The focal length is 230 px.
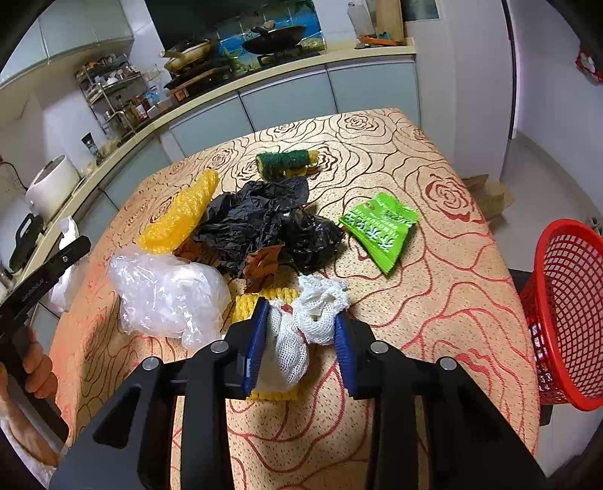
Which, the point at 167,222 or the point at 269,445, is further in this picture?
the point at 167,222

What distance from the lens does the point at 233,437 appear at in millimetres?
108

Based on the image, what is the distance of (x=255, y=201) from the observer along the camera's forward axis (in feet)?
0.541

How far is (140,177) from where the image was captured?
29.42 inches

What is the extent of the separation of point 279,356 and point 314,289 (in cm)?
3.8

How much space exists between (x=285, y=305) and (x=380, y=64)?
987 millimetres

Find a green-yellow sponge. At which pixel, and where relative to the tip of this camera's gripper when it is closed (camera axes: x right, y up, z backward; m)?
[285,162], offset (-0.017, 0.129, -0.112)

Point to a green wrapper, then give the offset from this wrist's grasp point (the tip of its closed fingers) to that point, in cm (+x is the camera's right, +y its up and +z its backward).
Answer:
[381, 230], offset (5.5, 4.8, -2.4)

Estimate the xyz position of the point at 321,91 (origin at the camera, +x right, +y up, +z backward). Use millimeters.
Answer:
(87, 622, -768)

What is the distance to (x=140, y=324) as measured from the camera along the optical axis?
0.443ft

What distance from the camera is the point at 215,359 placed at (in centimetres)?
7.0

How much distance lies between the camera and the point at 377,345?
0.078 metres

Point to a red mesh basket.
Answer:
(569, 309)

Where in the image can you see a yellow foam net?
(245, 308)

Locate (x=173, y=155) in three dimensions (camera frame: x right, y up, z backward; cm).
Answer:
(-61.1, 44.6, -94.7)

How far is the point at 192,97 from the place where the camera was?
2.776 feet

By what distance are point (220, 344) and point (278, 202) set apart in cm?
11.9

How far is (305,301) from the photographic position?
113 mm

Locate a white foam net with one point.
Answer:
(313, 305)

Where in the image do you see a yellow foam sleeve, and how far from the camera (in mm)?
(181, 215), 144 mm

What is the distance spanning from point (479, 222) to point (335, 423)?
0.193m

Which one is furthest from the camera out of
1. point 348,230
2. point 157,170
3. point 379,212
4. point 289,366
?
point 157,170

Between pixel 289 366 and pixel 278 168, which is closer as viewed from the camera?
pixel 289 366
